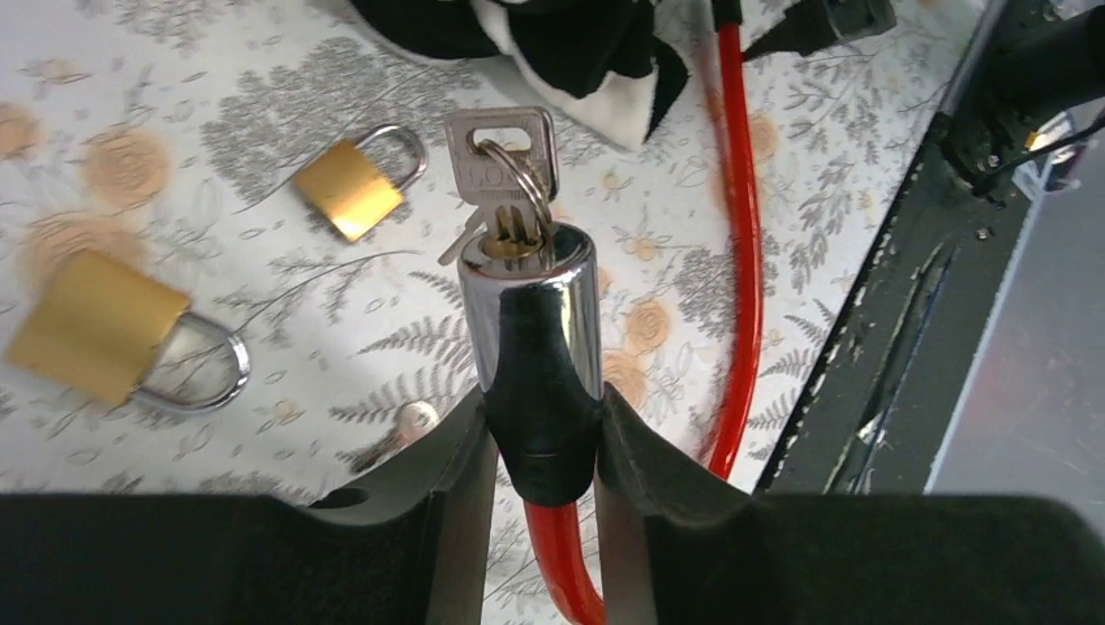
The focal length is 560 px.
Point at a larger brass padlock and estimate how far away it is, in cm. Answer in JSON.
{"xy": [104, 318], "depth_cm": 20.5}
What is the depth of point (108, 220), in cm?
22.1
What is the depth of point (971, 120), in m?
0.424
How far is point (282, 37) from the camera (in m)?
0.250
